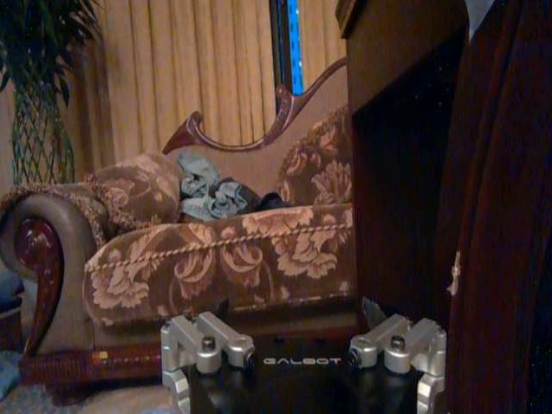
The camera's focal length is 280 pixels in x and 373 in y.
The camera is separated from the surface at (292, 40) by 2.37 meters.
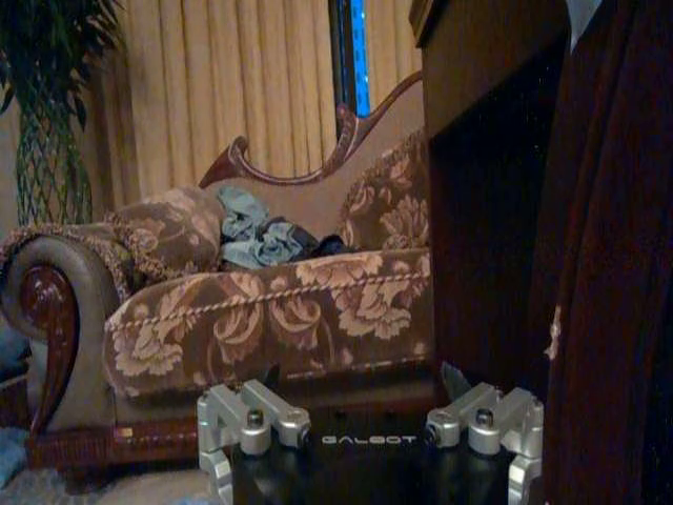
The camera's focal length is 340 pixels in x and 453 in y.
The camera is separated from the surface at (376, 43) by 2.27 meters.
